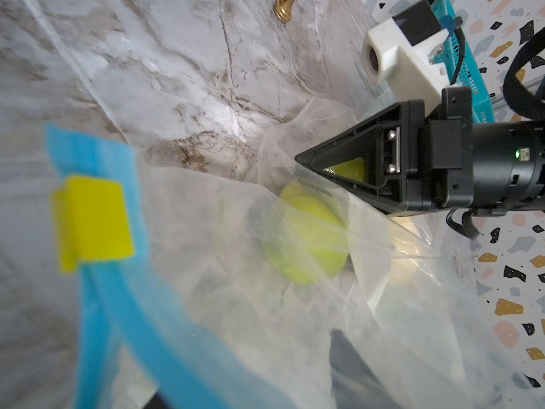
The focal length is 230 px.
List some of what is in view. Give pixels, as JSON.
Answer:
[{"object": "green pear", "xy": [302, 237]}, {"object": "zip-top bag", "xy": [232, 319]}, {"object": "blue zip", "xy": [118, 283]}]

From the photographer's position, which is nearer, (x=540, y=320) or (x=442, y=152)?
(x=442, y=152)

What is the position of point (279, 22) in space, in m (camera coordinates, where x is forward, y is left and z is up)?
(0.283, -0.009, 0.204)

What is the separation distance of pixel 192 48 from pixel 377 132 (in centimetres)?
16.7

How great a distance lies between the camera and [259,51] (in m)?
0.25

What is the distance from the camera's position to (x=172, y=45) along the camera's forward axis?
190mm

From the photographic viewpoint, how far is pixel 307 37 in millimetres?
312

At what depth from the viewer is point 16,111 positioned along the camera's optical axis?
0.13 metres

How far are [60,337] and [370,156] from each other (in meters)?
0.23

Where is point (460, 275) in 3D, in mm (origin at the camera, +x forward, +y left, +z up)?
(528, -436, -155)

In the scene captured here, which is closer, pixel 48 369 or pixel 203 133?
pixel 48 369

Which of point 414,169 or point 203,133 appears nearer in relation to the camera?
point 414,169

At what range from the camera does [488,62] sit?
61.0 centimetres

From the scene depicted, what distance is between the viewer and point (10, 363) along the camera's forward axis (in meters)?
0.11

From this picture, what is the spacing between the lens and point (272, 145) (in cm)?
23.5

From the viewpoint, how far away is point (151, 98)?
17.1 centimetres

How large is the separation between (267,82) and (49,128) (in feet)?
0.61

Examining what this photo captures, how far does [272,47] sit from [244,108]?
0.308 feet
